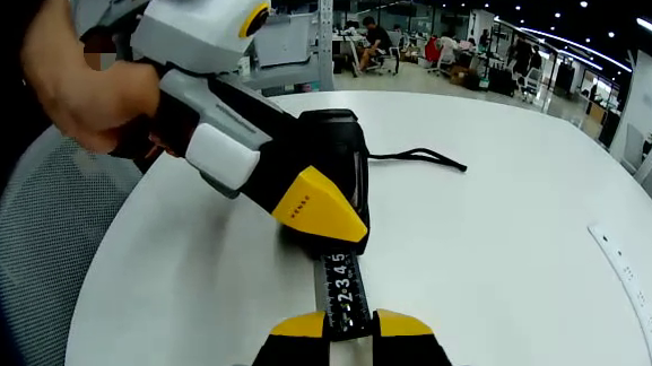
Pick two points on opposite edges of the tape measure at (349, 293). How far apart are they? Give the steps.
True size ≈ 2.2 cm
Opposite edges: (324, 300), (364, 290)
Size in pixels = √((364 − 324)² + (300 − 290)²) = 41 px
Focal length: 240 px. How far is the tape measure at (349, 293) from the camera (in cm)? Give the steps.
Depth = focal length × true size / size in pixels = 240 × 2.2 / 41 = 12.9 cm
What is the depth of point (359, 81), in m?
3.557
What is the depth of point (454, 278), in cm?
15.5
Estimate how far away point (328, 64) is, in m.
0.843
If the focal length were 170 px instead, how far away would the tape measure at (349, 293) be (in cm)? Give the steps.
Depth = focal length × true size / size in pixels = 170 × 2.2 / 41 = 9.1 cm
